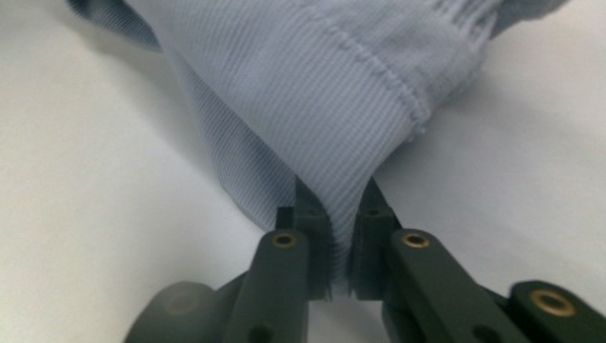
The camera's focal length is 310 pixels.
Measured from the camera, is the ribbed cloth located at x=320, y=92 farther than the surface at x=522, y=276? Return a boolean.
false
